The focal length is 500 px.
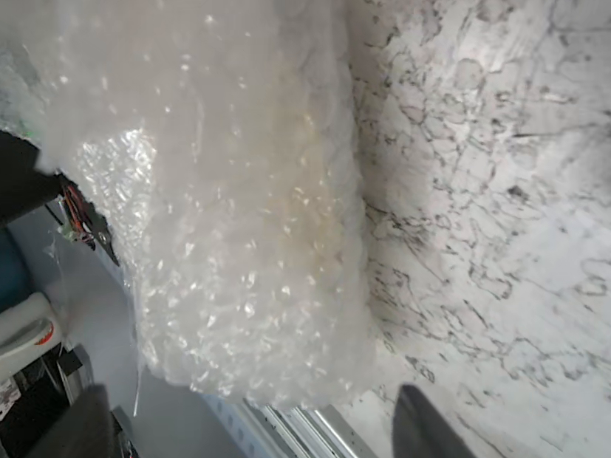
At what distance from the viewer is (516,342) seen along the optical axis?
0.152 m

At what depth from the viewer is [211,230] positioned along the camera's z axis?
13.5 centimetres

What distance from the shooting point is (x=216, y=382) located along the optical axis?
161 millimetres

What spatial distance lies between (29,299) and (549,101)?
0.771 meters

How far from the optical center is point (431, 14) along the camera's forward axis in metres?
0.119

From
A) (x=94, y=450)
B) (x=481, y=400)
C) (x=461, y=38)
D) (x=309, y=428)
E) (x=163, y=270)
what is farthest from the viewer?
(x=309, y=428)

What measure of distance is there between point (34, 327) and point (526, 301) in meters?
0.715

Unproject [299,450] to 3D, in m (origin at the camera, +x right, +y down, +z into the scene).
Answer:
(-0.006, 0.109, 0.293)

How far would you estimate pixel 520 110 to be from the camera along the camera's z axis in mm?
118

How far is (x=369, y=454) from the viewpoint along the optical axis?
23.9 cm

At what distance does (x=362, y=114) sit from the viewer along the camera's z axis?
5.86 inches

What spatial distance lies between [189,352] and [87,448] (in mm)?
67

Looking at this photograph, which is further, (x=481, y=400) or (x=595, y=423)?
(x=481, y=400)

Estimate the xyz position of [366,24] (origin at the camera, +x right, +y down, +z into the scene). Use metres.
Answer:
(0.016, -0.053, 0.133)

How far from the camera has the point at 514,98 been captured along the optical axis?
0.117 m

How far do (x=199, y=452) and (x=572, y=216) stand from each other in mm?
396

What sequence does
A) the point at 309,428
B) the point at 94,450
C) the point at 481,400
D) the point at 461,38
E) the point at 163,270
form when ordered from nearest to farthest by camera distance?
the point at 94,450
the point at 461,38
the point at 163,270
the point at 481,400
the point at 309,428

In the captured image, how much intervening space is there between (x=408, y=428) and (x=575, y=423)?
7.9 cm

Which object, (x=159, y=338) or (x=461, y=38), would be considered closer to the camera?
(x=461, y=38)

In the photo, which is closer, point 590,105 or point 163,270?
point 590,105

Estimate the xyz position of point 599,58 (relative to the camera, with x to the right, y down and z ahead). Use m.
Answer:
(0.058, -0.032, 0.102)

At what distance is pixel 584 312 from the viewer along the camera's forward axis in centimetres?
13.3

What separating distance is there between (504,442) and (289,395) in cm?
6.9
